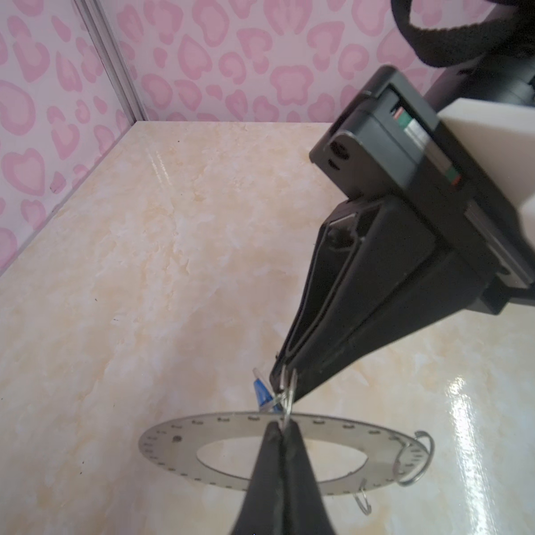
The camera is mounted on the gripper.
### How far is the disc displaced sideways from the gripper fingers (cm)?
left by 2.2cm

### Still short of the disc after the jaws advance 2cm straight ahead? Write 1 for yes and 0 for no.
0

